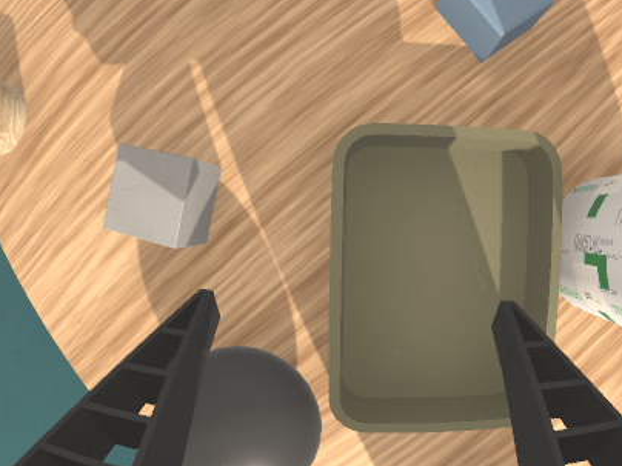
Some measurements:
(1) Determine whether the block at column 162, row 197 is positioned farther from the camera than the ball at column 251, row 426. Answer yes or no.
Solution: yes
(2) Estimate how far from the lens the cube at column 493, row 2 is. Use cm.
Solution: 14.5 cm
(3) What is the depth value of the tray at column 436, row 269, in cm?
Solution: 18.4 cm
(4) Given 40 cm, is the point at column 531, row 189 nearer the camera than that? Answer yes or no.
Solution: yes
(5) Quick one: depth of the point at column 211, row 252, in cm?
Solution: 19.9 cm
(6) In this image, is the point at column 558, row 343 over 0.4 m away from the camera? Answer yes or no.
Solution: no
